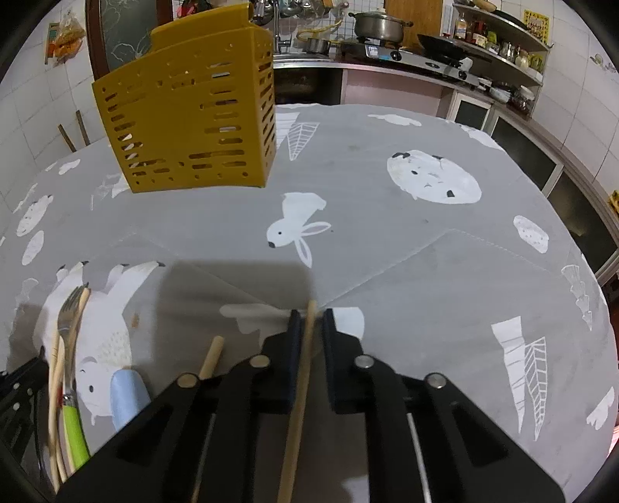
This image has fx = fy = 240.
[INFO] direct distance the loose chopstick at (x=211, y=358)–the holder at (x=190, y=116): 16.3 cm
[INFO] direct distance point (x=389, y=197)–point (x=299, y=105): 22.1 cm
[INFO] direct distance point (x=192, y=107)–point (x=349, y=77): 91.0 cm
